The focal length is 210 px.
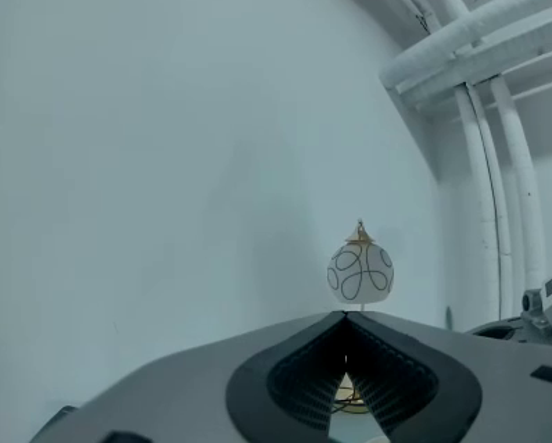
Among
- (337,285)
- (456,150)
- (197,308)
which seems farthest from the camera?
(456,150)

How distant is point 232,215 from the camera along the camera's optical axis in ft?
1.65

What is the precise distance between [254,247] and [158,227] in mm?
213

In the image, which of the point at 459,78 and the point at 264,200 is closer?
the point at 264,200

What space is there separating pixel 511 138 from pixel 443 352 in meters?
1.07

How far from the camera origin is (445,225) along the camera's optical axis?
93.2 cm

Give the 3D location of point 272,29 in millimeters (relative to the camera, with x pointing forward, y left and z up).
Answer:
(605, 60, 677)

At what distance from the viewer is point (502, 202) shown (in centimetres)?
51.7

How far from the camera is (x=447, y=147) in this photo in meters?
0.96

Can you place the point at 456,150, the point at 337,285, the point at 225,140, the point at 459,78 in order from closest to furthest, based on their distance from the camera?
the point at 337,285
the point at 225,140
the point at 459,78
the point at 456,150

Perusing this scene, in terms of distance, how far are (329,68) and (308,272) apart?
30.23 inches

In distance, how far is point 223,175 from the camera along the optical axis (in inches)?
19.88

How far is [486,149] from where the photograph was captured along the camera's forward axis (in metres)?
0.58

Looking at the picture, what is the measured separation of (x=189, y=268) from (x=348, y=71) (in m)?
0.93

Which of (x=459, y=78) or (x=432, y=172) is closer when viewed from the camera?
(x=459, y=78)

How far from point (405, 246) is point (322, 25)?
107.1 centimetres

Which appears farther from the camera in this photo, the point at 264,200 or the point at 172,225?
the point at 264,200

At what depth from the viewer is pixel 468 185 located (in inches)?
32.91

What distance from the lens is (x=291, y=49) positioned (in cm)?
63.1

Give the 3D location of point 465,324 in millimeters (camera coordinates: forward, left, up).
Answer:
(743, -945, -578)

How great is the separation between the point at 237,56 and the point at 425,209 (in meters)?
1.03

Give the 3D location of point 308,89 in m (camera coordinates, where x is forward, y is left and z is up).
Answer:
(0.641, -0.089, 0.452)

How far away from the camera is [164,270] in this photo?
1.417 ft
